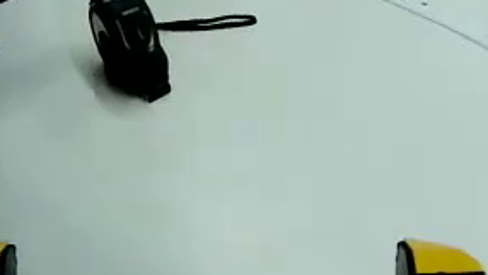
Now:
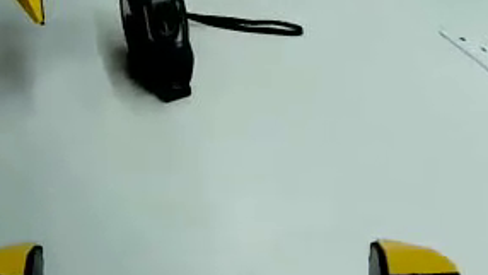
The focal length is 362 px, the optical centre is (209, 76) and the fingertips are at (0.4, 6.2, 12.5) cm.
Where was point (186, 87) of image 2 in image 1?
[167, 85]
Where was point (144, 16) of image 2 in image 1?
[117, 27]
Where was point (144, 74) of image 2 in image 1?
[124, 80]
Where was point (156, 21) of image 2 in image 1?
[130, 29]
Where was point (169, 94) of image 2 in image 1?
[153, 94]
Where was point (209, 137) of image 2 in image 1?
[191, 133]
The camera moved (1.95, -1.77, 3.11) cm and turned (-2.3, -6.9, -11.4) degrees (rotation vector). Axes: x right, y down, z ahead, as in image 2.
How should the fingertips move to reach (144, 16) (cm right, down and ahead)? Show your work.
In image 1: (117, 27)
Lens distortion: small
With the camera's turn undone = (117, 27) rotated by (2.3, 6.9, 11.4) degrees = (174, 1)
Disparity in x = 174 − 144 = 30 px
Pixels from centre = 174 − 209 = -35 px
Depth = (focal length × move right − pixels from centre × move ahead) ÷ disparity = (362 × 1.95 − (-35) × 3.11) ÷ 30 = (705.9 − (-108.85)) ÷ 30 = 814.75 ÷ 30 = 27.2 cm
Right of the camera = (x − centre x) × depth ÷ focal length = (144 − 209) × 27.2 ÷ 362 = -4.9 cm
Down from the camera = (y − centre y) × depth ÷ focal length = (16 − 76) × 27.2 ÷ 362 = -4.5 cm
From the fingertips = (right, down, depth) − fingertips = (-4.9, -4.5, 27.2) − (0.4, 6.2, 12.5) = (-5.3, -10.7, 14.7) cm
Between the fingers? no
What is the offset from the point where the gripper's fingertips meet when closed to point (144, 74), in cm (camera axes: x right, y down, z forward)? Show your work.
In image 1: (124, 80)
Lens distortion: small
With the camera's turn undone = (124, 80) rotated by (2.3, 6.9, 11.4) degrees = (171, 53)
Disparity in x = 171 − 144 = 27 px
Pixels from centre = 171 − 209 = -38 px
Depth = (focal length × move right − pixels from centre × move ahead) ÷ disparity = (362 × 1.95 − (-38) × 3.11) ÷ 27 = (705.9 − (-118.18)) ÷ 27 = 824.08 ÷ 27 = 30.5 cm
Right of the camera = (x − centre x) × depth ÷ focal length = (144 − 209) × 30.5 ÷ 362 = -5.5 cm
Down from the camera = (y − centre y) × depth ÷ focal length = (74 − 76) × 30.5 ÷ 362 = -0.2 cm
From the fingertips = (right, down, depth) − fingertips = (-5.5, -0.2, 30.5) − (0.4, 6.2, 12.5) = (-5.9, -6.4, 18.0) cm
Between the fingers? no
